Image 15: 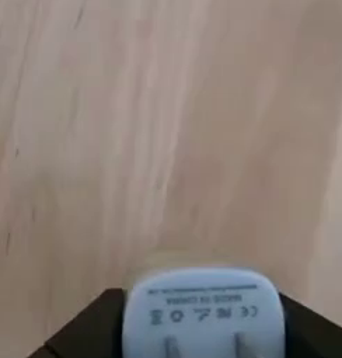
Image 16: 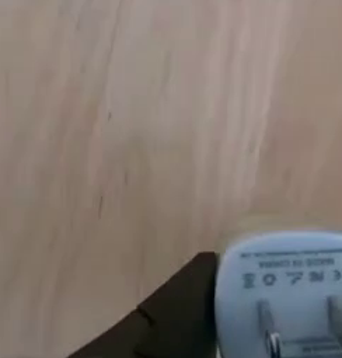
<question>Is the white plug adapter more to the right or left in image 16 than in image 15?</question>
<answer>right</answer>
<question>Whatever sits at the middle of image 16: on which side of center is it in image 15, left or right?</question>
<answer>left</answer>
